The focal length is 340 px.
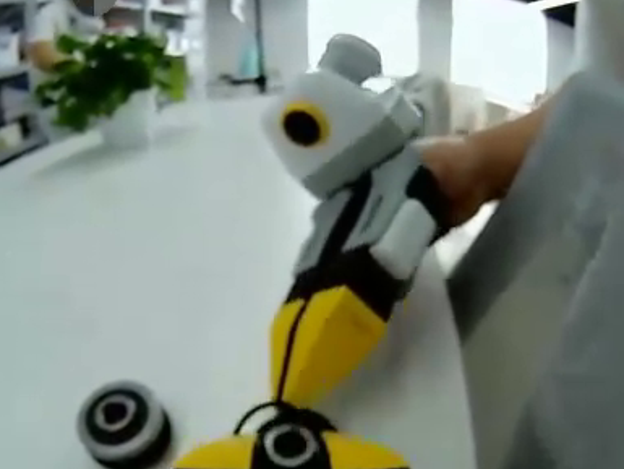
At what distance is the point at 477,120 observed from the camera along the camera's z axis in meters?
4.601

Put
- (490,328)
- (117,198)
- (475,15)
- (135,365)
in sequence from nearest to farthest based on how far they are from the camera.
1. (135,365)
2. (490,328)
3. (117,198)
4. (475,15)

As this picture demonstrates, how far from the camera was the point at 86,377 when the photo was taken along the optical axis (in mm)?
150

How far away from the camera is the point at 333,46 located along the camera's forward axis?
172 millimetres

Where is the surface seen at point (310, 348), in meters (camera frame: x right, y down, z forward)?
(0.000, 0.041, 0.121)

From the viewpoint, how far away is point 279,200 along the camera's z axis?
37.8 centimetres

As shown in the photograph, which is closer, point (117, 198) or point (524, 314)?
point (524, 314)

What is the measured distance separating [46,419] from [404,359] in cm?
20.0

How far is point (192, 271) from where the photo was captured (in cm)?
24.8

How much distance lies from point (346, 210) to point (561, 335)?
141mm

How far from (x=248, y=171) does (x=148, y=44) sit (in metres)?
0.430

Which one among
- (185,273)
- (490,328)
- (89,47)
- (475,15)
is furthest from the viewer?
(475,15)

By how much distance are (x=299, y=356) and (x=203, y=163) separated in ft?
1.515

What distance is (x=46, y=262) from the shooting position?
10.21 inches

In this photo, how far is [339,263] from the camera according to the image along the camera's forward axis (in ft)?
0.484

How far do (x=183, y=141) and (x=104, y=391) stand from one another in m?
0.655

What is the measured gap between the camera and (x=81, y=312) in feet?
0.654

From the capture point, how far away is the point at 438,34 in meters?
4.211

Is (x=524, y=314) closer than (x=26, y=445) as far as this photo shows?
No

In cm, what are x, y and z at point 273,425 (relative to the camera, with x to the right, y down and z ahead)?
(-1.4, 7.3, 11.6)

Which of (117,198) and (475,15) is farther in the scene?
(475,15)

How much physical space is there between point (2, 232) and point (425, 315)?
502 millimetres

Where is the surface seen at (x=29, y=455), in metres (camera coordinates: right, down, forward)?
(-0.137, 0.104, 0.099)
